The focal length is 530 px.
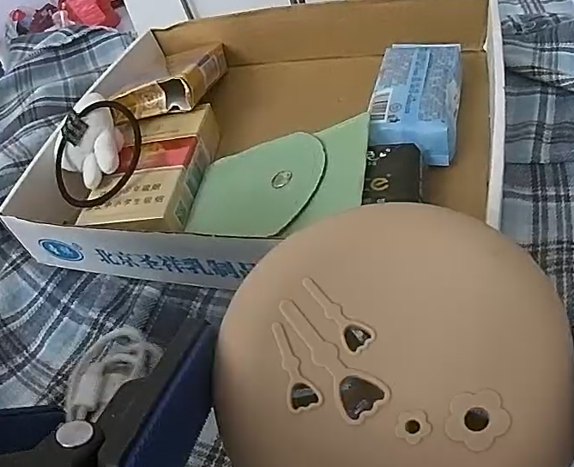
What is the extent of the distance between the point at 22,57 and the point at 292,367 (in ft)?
1.585

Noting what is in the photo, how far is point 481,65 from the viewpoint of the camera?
0.917ft

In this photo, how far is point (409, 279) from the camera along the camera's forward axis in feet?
0.358

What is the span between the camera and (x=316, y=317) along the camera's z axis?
0.361ft

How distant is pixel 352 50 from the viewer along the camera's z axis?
12.49 inches

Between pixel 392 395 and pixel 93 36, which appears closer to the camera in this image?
pixel 392 395

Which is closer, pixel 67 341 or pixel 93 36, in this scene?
pixel 67 341

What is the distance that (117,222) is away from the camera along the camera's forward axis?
24.3 cm

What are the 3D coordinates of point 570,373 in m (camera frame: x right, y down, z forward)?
(0.057, 0.030, 0.094)

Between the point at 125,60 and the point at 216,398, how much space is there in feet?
0.939

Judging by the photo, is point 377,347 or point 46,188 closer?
point 377,347

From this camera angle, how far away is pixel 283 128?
0.293 meters

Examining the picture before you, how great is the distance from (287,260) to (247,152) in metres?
0.151

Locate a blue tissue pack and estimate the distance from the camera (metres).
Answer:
(419, 100), 0.235 metres

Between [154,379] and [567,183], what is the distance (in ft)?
0.639

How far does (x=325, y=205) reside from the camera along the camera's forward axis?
205 mm

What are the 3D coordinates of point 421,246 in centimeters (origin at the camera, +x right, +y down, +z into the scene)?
(2.9, 0.3, 11.2)

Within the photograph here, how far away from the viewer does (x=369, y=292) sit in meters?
0.110
